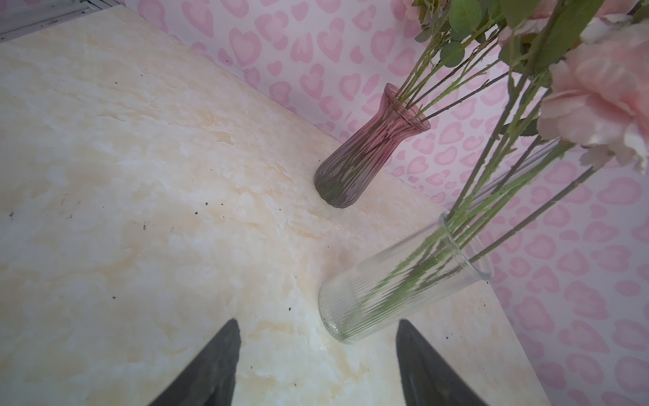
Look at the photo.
**fingertips—the purple ribbed vase distance?**
0.343 m

